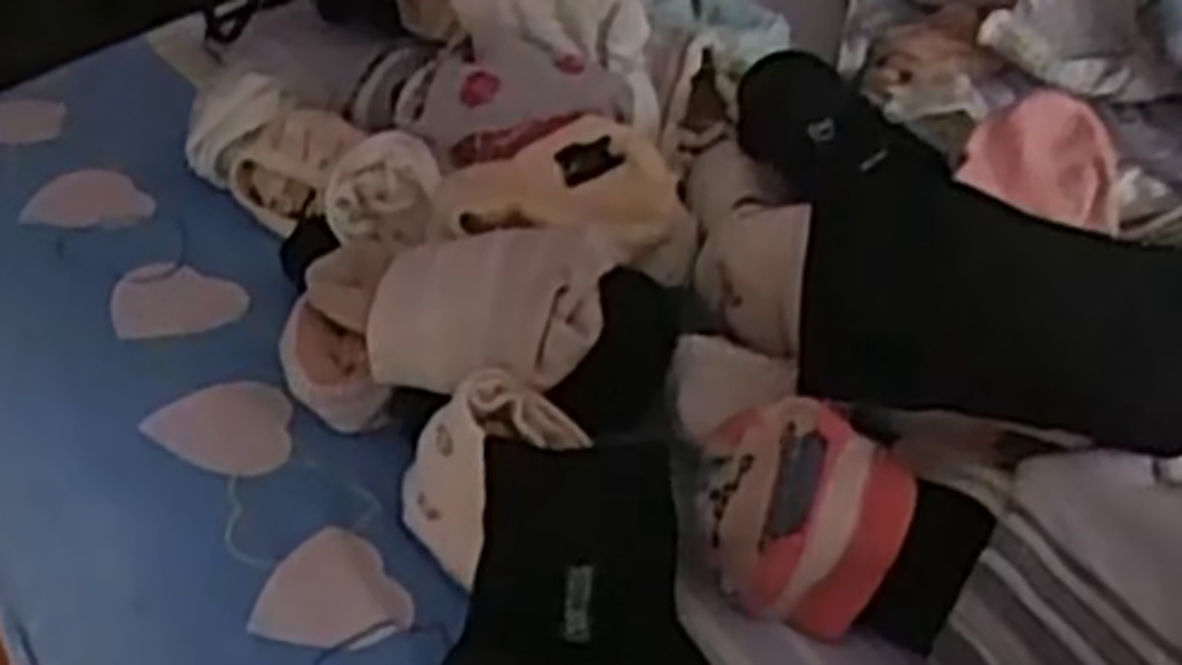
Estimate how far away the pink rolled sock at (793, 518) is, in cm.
56.9
